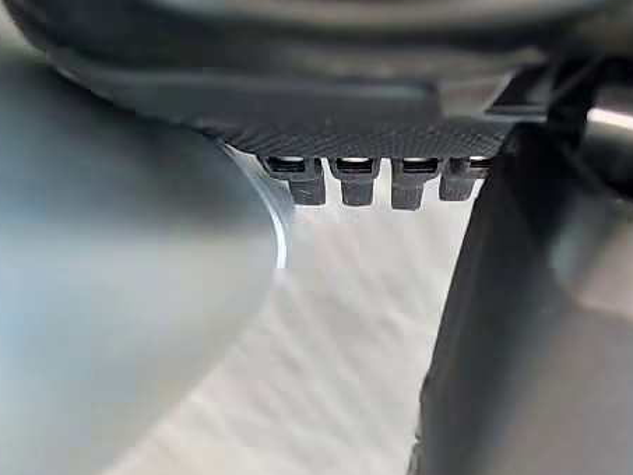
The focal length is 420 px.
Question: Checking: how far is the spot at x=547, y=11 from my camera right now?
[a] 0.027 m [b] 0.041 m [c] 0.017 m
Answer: b

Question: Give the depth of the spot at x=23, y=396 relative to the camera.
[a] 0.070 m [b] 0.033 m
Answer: a

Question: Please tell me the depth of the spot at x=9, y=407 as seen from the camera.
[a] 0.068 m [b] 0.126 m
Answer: a

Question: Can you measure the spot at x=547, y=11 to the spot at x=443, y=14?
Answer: 0.010 m

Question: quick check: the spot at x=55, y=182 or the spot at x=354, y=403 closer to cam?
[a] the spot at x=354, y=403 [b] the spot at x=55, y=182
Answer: b

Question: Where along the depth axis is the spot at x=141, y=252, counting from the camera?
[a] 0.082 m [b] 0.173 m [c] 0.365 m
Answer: a

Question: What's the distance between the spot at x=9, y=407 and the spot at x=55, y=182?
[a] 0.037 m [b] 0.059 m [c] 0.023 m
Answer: a

